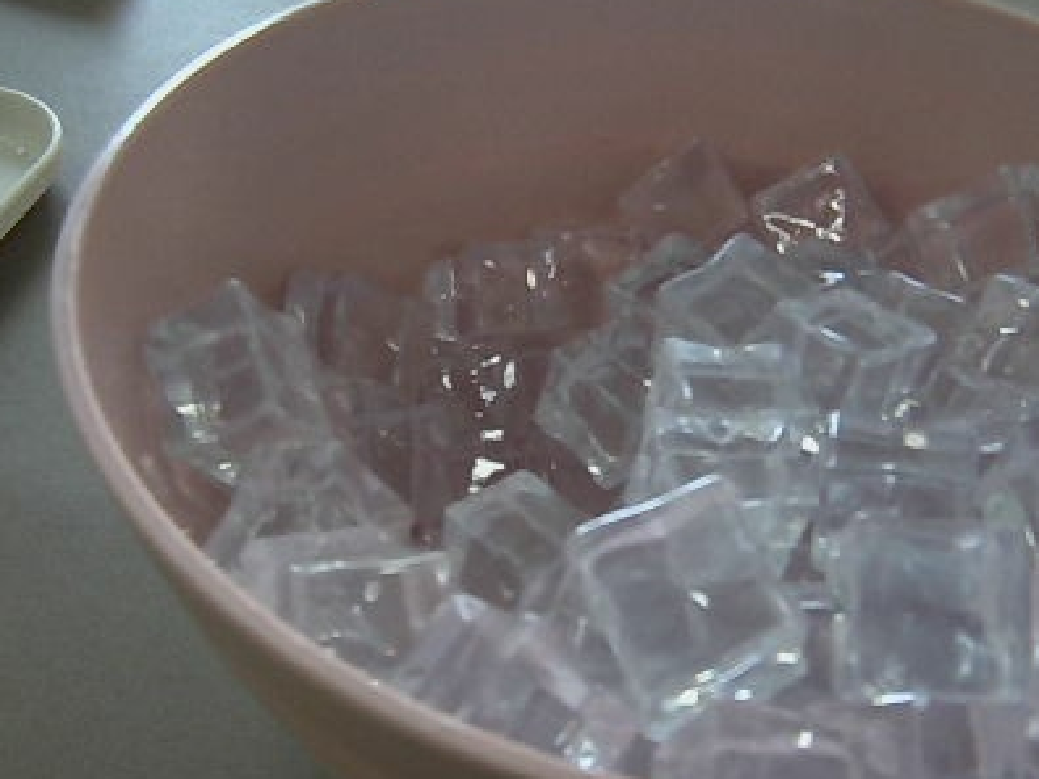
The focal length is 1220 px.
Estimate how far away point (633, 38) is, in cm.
25.6
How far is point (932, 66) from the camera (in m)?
0.250
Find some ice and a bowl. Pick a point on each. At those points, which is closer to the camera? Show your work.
Ice: at (505, 533), depth ≈ 17.6 cm
Bowl: at (423, 114), depth ≈ 24.5 cm
Compare the depths: 17.6 < 24.5
Closer: ice
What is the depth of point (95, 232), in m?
0.178
